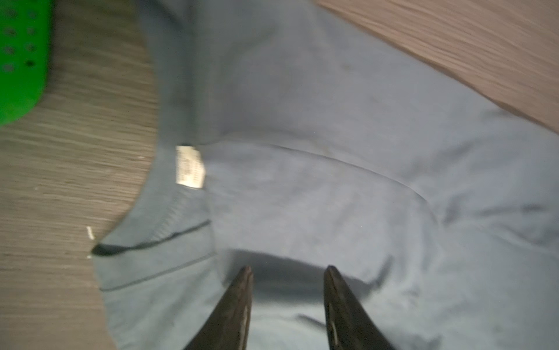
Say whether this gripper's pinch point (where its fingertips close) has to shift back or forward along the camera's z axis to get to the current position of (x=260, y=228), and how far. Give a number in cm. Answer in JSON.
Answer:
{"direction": "forward", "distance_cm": 6.8}

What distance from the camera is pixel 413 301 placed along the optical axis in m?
0.214

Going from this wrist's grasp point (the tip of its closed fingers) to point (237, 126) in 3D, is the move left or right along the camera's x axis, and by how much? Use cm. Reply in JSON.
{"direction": "left", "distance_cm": 3.4}

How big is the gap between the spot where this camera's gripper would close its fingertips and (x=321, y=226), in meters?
0.085

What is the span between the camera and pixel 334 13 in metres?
0.143

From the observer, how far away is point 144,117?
132 millimetres

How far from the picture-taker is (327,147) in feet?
0.525

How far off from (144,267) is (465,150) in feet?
0.979

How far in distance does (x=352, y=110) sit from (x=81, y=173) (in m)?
0.199

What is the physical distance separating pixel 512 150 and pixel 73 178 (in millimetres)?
385

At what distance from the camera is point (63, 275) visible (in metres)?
0.141

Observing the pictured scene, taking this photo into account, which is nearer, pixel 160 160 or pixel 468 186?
pixel 160 160

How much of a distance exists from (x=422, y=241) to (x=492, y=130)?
4.83 inches

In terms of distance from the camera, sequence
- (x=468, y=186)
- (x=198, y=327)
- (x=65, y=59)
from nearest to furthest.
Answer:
(x=65, y=59)
(x=198, y=327)
(x=468, y=186)

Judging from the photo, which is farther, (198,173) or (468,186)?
(468,186)

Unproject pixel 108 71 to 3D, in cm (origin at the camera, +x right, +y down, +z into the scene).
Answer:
(-11.2, -5.7, 12.3)

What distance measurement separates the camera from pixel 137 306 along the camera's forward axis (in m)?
0.156

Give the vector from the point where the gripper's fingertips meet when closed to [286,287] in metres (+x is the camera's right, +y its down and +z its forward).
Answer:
(0.003, 0.051, 0.085)

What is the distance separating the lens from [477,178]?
19.8 centimetres

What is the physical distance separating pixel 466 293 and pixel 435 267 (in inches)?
2.67

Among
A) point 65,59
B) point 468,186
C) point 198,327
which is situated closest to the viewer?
point 65,59

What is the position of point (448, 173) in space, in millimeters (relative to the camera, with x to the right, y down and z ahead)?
(159, 5, 189)

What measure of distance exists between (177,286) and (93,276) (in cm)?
5.9

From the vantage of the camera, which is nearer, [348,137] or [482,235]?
[348,137]

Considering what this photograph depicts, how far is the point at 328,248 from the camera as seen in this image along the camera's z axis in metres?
0.178

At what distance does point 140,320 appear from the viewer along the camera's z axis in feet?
0.520

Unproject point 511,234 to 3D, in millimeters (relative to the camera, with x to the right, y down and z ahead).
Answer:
(263, 72, 226)
